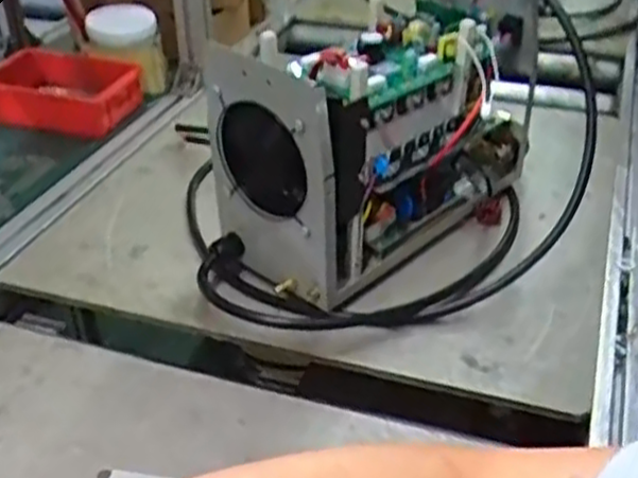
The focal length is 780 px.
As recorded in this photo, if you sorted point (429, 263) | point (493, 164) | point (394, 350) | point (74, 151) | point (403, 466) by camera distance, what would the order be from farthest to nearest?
point (74, 151)
point (493, 164)
point (429, 263)
point (394, 350)
point (403, 466)

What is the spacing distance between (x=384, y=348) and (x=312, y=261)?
0.339 feet

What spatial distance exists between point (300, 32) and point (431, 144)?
2.592 feet

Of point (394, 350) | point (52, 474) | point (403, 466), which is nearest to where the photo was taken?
point (403, 466)

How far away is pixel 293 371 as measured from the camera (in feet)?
2.37

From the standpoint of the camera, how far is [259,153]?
71.1cm

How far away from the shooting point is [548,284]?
0.80m

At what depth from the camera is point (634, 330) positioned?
0.71 m

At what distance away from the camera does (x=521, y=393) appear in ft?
2.17

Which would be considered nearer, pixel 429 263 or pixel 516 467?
pixel 516 467

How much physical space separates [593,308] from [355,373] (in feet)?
0.81

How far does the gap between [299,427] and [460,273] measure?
0.30 meters

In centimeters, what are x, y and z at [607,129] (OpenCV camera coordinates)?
(39.3, -14.9, 105.2)

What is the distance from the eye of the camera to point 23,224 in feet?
2.98

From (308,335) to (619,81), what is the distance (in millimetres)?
853

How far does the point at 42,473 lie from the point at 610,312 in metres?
0.53

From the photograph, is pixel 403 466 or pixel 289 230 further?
pixel 289 230

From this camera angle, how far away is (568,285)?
0.80m

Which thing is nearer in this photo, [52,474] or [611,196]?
[52,474]

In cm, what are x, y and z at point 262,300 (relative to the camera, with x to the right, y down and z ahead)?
(-5.5, 6.1, 77.0)

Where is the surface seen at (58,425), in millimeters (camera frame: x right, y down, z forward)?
(-215, 155, 651)

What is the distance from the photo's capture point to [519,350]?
0.71 meters

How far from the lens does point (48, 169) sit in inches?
39.08
